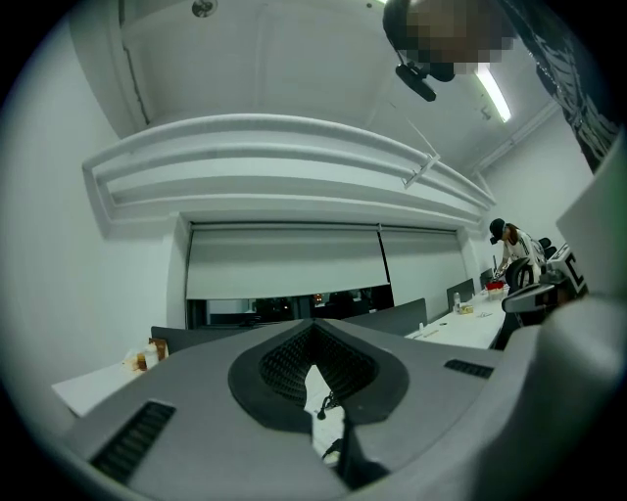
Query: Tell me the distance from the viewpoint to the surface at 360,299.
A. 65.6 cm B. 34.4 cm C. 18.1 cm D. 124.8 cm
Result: D. 124.8 cm
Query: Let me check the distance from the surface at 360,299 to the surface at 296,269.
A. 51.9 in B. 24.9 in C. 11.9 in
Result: B. 24.9 in
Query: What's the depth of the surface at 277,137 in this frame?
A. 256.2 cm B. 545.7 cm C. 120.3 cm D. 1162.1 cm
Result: C. 120.3 cm
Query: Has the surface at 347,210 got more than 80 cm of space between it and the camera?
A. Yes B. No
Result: A. Yes
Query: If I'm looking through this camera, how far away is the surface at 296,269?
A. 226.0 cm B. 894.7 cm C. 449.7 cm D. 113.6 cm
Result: D. 113.6 cm
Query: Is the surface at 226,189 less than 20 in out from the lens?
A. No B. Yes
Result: A. No
